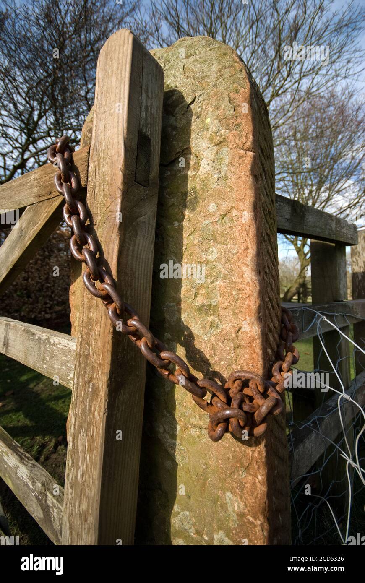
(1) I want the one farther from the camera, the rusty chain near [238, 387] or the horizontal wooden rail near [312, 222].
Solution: horizontal wooden rail
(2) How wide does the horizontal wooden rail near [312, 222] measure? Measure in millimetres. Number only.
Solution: 86
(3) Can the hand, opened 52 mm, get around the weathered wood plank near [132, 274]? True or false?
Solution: False
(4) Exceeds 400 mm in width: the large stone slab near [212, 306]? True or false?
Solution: False
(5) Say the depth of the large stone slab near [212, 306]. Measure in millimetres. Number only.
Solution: 605
